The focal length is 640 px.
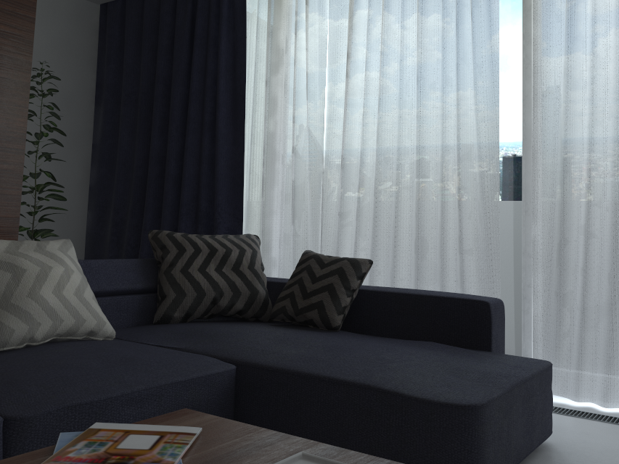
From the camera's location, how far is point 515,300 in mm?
3343

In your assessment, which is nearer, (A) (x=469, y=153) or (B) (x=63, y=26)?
(A) (x=469, y=153)

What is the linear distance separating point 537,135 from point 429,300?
103 centimetres

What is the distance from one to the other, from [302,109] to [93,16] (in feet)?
7.30

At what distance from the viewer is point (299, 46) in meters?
4.02

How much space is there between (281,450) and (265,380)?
98cm

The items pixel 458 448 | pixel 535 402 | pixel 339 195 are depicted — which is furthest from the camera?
pixel 339 195

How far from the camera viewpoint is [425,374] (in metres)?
2.13

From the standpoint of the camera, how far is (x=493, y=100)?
3301mm

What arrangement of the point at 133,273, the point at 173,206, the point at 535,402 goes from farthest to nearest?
the point at 173,206, the point at 133,273, the point at 535,402

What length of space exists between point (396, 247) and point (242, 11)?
1.96 meters

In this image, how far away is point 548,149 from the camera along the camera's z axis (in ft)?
10.2

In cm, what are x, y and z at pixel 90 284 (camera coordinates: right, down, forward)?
(-95, 22, 285)

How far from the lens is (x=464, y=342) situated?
271 cm

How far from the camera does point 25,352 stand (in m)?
2.22

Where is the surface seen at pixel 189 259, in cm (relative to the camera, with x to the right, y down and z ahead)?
(-58, 13, 313)

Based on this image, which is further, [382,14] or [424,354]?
[382,14]

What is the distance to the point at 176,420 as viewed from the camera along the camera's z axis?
56.7 inches

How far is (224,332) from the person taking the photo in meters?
2.67

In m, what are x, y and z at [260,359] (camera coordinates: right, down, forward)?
(-0.17, 0.44, 2.30)

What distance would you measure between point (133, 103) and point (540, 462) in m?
3.83

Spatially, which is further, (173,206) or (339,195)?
(173,206)

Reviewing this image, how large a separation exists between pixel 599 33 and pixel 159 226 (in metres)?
3.17
